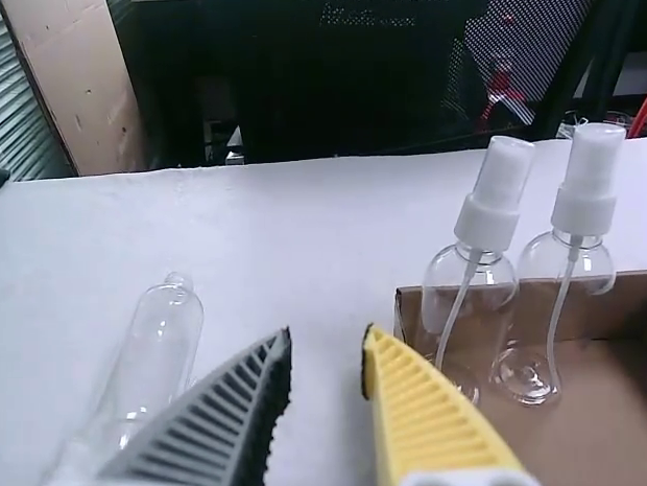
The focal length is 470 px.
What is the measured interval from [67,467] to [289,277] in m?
0.175

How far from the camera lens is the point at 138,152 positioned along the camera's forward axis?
130.7 cm

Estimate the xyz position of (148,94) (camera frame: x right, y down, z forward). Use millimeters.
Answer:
(-526, -446, 1427)

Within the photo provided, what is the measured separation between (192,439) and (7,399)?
0.249m

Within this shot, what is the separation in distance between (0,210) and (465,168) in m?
0.435

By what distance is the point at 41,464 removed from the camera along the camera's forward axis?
24.1cm

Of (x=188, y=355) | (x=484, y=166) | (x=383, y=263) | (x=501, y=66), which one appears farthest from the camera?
(x=501, y=66)

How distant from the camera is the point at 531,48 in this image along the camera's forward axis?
1.791 feet

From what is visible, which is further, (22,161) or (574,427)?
(22,161)

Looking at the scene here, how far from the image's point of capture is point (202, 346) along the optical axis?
11.71 inches

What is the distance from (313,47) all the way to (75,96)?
26.51 inches

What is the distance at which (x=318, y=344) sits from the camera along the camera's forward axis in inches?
11.66

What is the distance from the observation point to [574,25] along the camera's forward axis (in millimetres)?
528

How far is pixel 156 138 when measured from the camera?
145.4 centimetres

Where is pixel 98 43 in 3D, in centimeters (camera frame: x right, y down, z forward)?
(-52.8, -46.8, 111.5)

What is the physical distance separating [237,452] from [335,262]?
0.274m

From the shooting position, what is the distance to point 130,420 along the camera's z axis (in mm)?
255

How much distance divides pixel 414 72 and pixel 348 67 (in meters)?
0.080

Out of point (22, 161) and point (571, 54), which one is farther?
point (22, 161)

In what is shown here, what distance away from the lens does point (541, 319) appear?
24.1cm

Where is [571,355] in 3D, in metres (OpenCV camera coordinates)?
(0.147, 0.067, 0.280)

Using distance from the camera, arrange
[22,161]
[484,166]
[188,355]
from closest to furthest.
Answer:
[484,166] < [188,355] < [22,161]

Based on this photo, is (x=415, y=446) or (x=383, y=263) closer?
(x=415, y=446)
